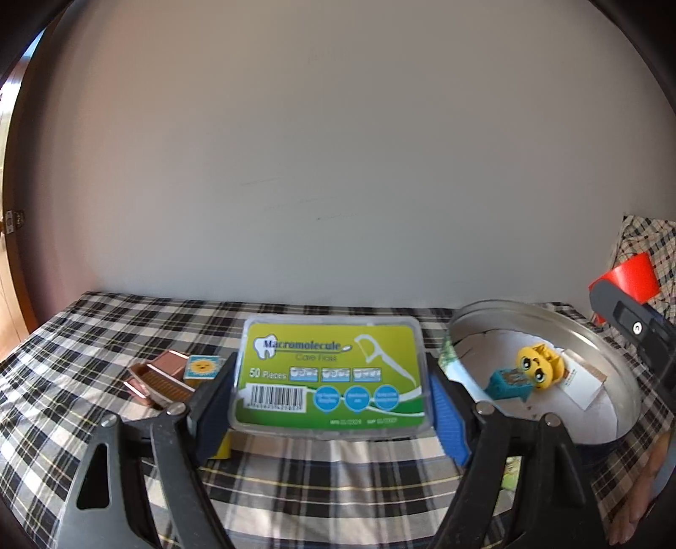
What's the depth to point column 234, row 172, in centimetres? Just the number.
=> 33.2
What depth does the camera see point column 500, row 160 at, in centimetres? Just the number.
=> 32.2
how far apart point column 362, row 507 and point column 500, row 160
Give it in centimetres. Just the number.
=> 48.6
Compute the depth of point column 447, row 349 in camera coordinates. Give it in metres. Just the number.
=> 0.200
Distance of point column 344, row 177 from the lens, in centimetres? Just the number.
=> 34.1
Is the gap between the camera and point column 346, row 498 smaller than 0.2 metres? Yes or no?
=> Yes.
